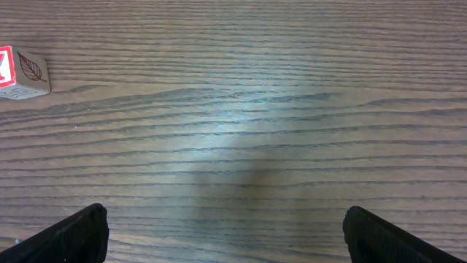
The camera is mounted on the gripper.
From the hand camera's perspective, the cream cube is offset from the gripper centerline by 0.032 m up.
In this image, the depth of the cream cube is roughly 0.175 m.
